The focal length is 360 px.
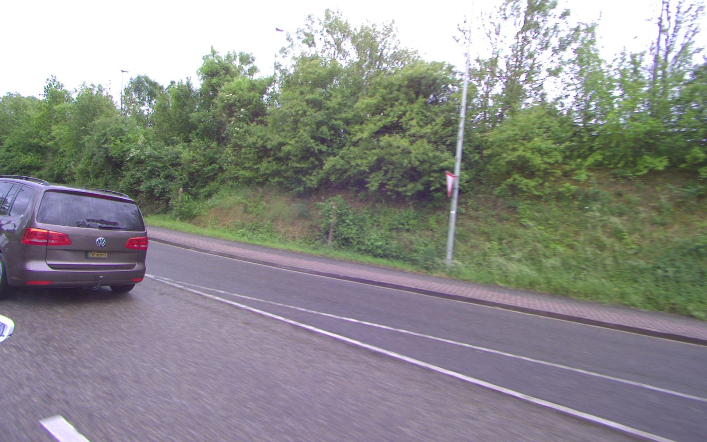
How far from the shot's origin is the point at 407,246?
44.7 feet

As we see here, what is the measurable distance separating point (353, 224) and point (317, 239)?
1.77 m

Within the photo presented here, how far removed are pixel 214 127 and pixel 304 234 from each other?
32.7ft

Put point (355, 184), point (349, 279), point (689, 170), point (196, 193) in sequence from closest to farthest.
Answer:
point (349, 279) → point (689, 170) → point (355, 184) → point (196, 193)

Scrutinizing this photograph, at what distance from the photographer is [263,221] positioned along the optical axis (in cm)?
1725

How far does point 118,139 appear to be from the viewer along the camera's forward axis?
2163 cm

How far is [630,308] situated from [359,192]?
10184 mm

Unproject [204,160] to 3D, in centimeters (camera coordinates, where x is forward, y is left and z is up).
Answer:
(2005, 828, 376)

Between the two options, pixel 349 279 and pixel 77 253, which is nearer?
pixel 77 253

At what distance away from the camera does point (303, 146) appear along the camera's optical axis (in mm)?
15914

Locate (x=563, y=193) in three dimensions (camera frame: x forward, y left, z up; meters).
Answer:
(12.56, -7.20, 1.25)

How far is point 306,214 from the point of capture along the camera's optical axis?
1617 cm

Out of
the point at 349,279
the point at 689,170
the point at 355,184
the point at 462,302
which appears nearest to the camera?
the point at 462,302

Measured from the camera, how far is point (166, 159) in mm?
20757

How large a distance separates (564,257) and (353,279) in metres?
6.83

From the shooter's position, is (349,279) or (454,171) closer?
(349,279)

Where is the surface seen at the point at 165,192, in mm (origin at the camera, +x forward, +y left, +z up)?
(20768, 10861, 2145)

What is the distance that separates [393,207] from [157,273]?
34.6ft

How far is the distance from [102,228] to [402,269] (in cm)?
885

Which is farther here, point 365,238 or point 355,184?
point 355,184

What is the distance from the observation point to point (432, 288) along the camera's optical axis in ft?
30.5

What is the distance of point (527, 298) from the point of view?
372 inches

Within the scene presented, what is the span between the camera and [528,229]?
12.5m
